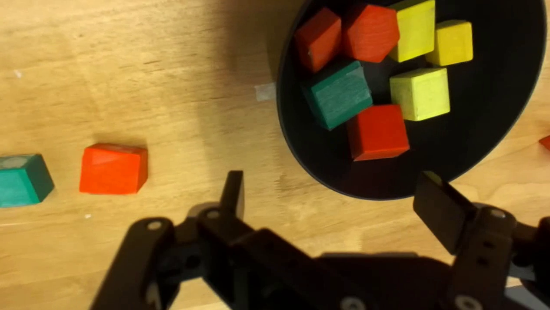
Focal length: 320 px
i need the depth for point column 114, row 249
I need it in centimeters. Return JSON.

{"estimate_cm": 30.9}

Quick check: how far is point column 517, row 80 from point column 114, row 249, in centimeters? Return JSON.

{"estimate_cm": 35.9}

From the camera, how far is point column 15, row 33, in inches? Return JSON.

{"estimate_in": 8.5}

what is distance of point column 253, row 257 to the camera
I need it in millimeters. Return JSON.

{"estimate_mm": 85}

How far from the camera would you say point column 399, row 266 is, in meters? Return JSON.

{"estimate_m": 0.091}

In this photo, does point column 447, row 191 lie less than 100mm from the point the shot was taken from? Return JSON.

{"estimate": false}

